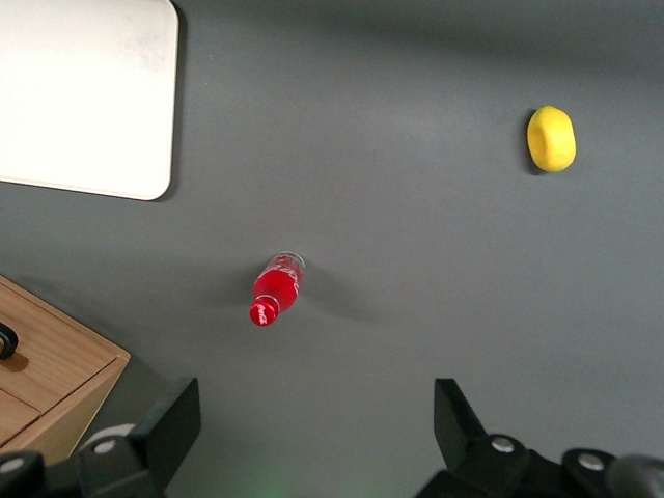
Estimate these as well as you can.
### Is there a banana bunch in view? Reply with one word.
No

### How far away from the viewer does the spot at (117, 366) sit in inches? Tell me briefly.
The spot at (117, 366) sits about 22.9 inches away.

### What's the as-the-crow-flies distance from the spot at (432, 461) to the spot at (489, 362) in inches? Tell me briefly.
Close to 7.7 inches.

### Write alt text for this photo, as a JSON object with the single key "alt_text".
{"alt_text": "Overhead view of a gray surface with a small red bottle, a yellow lemon-like object, a white rounded-corner panel, part of a wooden drawer unit, and black gripper parts along the bottom edge."}

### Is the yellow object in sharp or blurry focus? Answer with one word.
Sharp

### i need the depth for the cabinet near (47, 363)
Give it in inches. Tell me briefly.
I'd estimate 20.1 inches.

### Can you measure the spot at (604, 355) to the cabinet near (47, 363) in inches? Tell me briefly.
Close to 31.4 inches.

